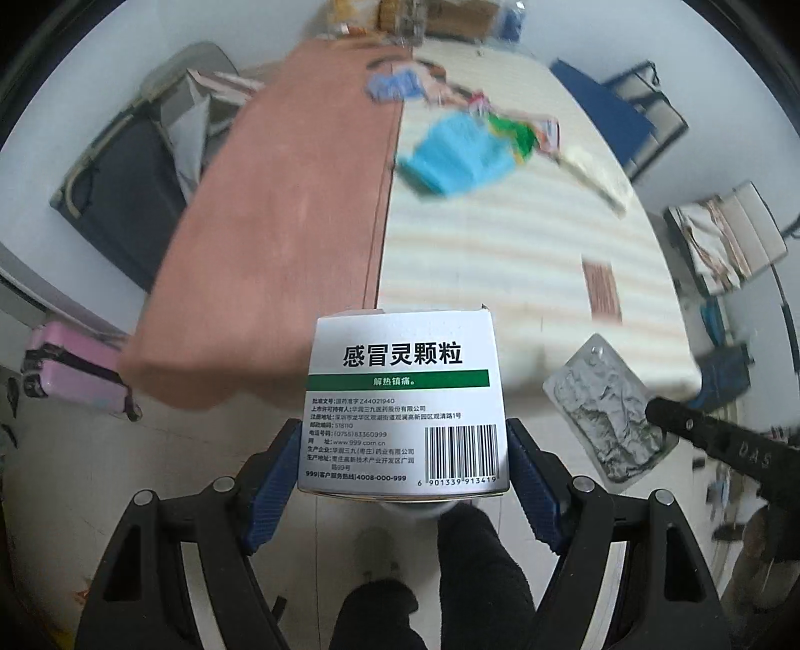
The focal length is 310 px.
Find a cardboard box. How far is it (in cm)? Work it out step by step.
Pixel: (404, 418)
Edge pixels: (304, 409), (502, 403)
Apparent size = √((502 − 304)² + (409 − 403)²) = 198 px
Real size ≈ 7.4 cm
Distance from the camera = focal length × real size / apparent size = 310 × 7.4 / 198 = 11.6 cm
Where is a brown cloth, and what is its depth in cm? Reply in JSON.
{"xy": [276, 244], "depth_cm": 29.9}
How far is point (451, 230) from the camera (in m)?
0.319
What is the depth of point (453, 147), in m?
0.321
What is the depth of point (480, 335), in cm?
11.6
